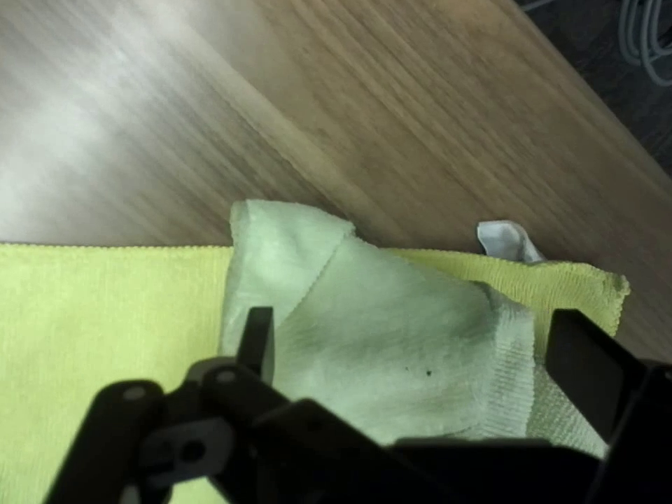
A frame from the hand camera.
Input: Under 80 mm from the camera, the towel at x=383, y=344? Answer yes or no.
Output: No
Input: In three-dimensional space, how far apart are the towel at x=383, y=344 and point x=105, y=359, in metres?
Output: Roughly 0.109 m.
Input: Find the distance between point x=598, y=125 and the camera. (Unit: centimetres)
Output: Close to 24.0 cm.
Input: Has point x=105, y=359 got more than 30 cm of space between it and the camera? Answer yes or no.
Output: No
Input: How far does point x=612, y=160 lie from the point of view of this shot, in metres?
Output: It's roughly 0.243 m from the lens.
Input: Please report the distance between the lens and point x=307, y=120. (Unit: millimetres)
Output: The camera is 212 mm from point x=307, y=120.
